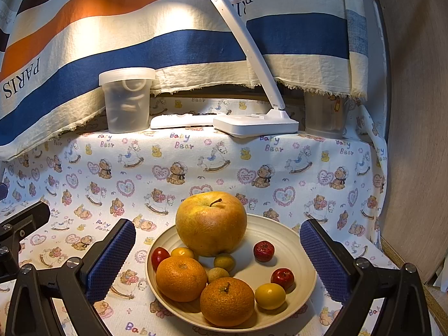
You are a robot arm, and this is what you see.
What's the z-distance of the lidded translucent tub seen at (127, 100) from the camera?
around 28.8 centimeters

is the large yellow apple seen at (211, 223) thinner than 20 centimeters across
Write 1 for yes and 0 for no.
1

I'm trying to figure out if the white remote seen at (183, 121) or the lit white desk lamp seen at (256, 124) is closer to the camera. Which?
the lit white desk lamp

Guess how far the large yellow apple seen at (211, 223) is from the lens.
around 20.2 centimeters

